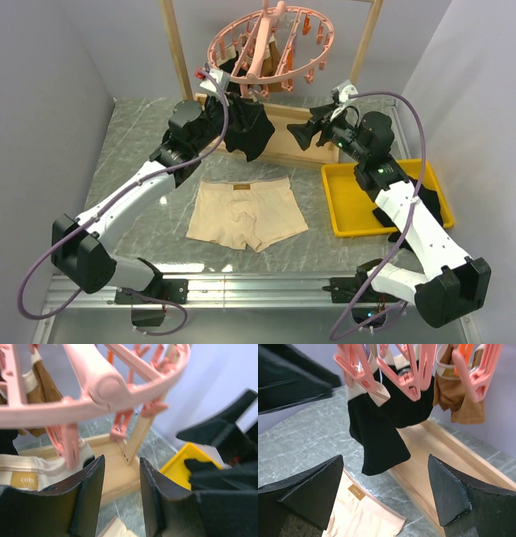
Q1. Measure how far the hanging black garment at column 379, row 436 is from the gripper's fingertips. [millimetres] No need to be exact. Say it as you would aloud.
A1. One hundred sixty-five millimetres.

